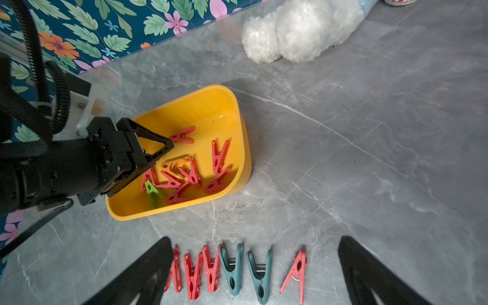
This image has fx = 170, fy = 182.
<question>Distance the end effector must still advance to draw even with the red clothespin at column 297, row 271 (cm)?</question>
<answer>Approximately 6.6 centimeters.</answer>
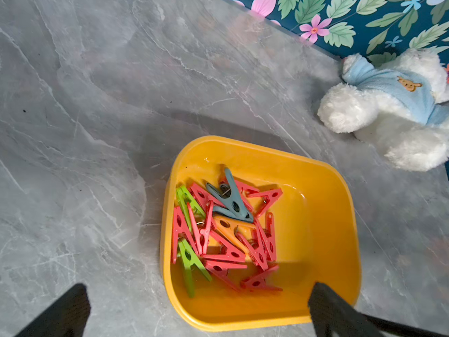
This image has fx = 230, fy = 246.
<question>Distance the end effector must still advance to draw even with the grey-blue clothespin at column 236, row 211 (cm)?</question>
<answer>Approximately 16.1 centimeters.</answer>
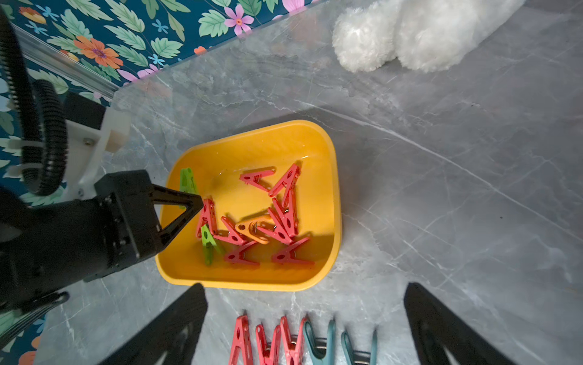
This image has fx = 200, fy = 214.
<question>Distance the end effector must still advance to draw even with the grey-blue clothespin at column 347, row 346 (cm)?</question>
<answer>Approximately 5.3 centimeters.</answer>
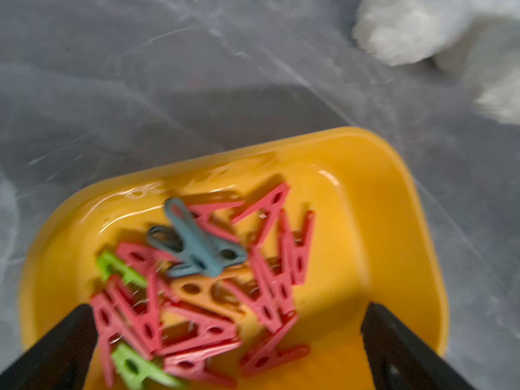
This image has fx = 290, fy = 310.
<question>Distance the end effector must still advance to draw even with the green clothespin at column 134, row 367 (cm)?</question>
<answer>Approximately 5.3 centimeters.</answer>
